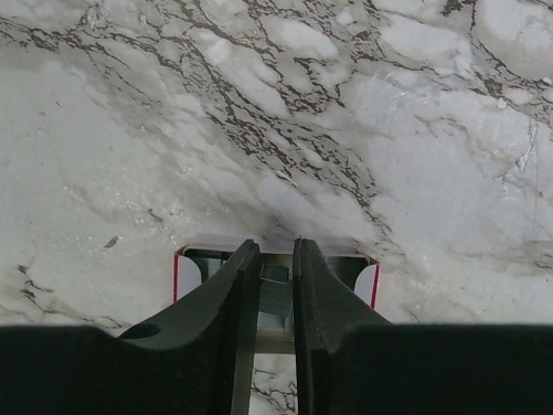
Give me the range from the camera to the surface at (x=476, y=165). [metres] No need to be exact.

About 0.15 m

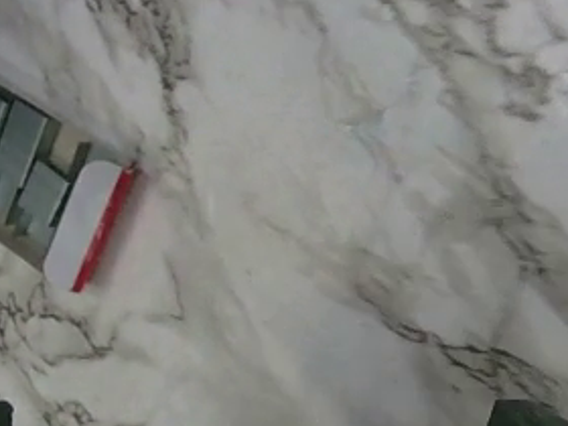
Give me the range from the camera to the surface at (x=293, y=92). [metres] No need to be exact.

About 0.20 m

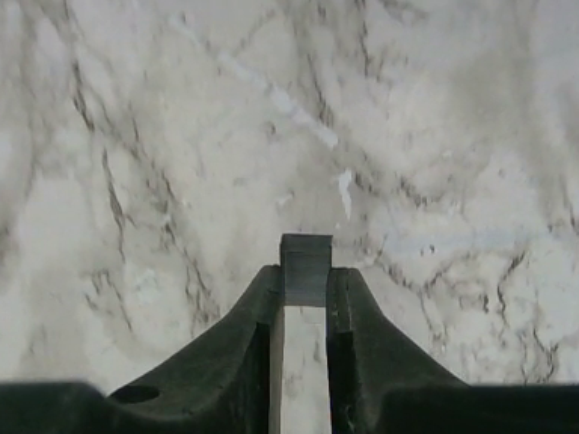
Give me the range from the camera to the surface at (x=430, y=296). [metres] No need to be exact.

About 0.24 m

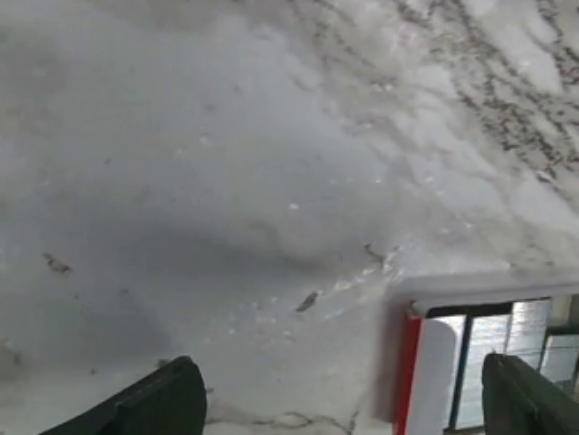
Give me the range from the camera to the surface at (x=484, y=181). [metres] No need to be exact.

About 0.17 m

